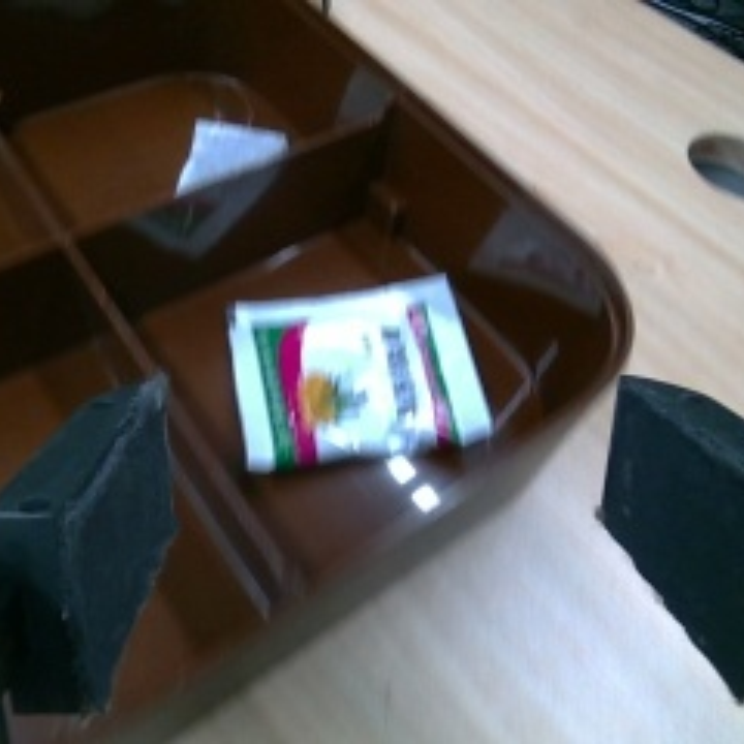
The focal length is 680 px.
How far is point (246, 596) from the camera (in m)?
0.194
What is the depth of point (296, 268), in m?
0.259
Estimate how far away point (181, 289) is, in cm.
24.0
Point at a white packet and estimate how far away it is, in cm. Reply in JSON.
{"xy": [351, 364], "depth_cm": 22.7}
